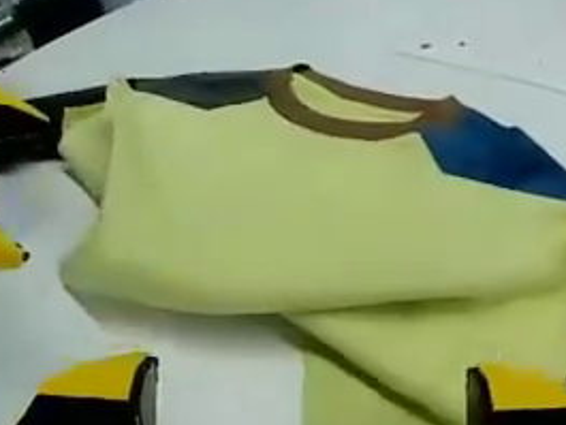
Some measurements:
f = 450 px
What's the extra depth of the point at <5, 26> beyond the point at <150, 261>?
2864 millimetres
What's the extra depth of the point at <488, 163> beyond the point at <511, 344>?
80 millimetres
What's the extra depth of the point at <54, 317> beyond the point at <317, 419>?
45 millimetres
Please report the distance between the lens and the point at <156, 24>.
509 millimetres
